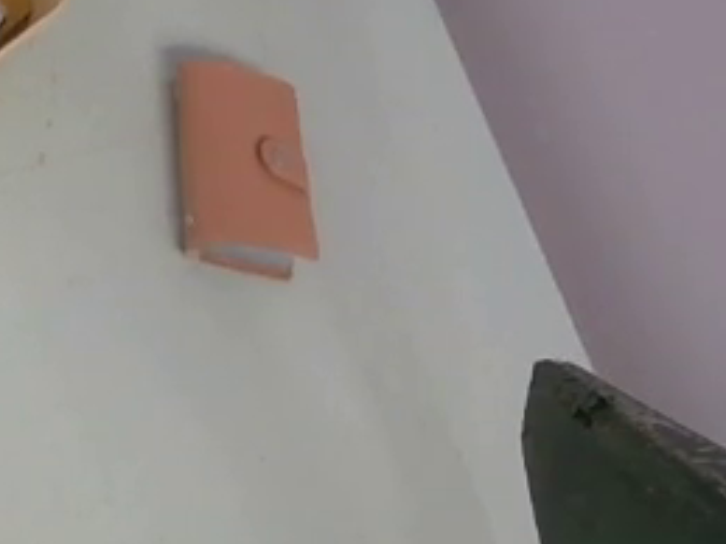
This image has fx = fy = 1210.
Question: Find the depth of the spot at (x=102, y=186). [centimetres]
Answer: 57.9 cm or so.

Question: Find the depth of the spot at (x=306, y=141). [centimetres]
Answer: 70.0 cm or so.

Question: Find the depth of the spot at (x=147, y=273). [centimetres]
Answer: 58.3 cm or so.

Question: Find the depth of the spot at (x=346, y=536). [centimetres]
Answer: 62.7 cm or so.

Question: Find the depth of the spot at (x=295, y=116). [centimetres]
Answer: 66.0 cm or so.

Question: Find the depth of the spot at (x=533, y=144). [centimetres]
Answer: 88.9 cm or so.

